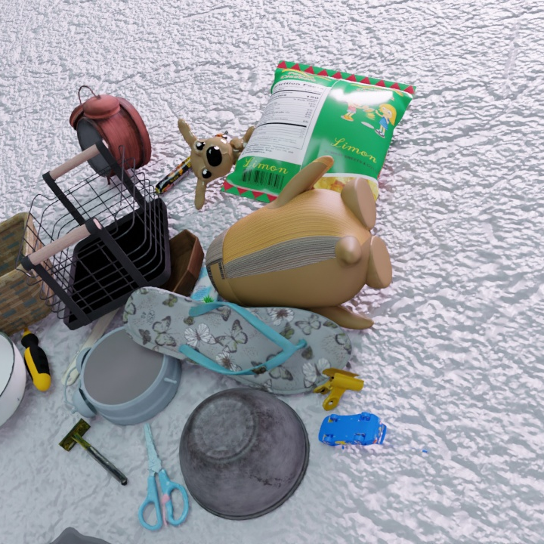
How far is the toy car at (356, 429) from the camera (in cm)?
70.4
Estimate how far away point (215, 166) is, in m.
0.942
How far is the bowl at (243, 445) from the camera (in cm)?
73.4
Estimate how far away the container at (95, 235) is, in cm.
94.0
